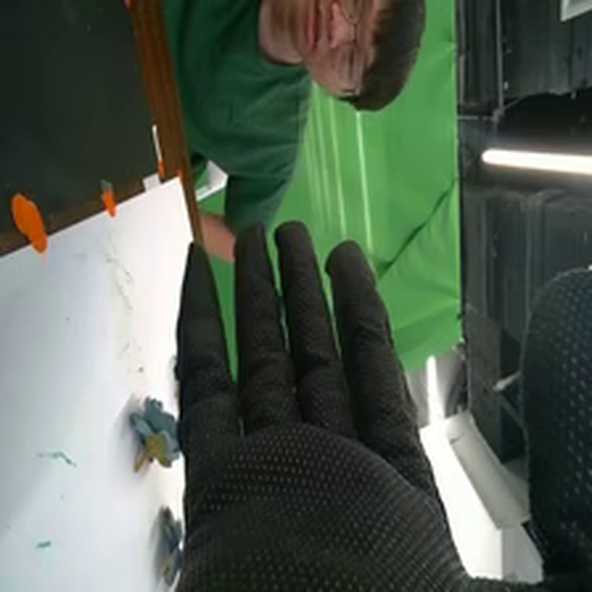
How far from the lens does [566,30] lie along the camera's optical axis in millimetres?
1866

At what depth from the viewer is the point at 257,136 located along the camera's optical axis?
755 millimetres

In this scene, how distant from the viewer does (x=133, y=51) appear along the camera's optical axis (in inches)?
12.79

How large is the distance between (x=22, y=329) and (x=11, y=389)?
19 millimetres

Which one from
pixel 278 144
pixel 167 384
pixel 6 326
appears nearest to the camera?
pixel 6 326

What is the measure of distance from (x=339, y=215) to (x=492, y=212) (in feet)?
6.569

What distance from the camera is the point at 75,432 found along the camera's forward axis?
7.00 inches

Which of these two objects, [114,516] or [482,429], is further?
[482,429]

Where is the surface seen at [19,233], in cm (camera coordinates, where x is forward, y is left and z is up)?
(15.9, 15.0, 1.8)

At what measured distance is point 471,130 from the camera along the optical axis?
278.4cm

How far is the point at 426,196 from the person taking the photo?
1.450 metres

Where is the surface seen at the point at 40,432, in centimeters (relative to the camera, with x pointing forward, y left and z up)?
(15.6, 13.6, -4.1)

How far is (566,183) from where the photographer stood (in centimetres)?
203.0

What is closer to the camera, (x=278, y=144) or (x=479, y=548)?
(x=278, y=144)

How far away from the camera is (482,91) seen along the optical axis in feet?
8.610

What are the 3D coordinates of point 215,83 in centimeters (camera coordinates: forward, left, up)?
(69.5, 19.5, 27.7)

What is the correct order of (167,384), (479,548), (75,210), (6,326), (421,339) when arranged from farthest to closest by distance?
(479,548), (421,339), (167,384), (75,210), (6,326)

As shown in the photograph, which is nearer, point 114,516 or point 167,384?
point 114,516

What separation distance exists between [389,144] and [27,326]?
4.605 ft

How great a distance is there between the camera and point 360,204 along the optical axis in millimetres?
1406

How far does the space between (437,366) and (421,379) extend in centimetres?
22.3

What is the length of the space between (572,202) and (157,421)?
8.654ft

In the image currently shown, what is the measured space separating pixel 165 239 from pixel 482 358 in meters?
3.730
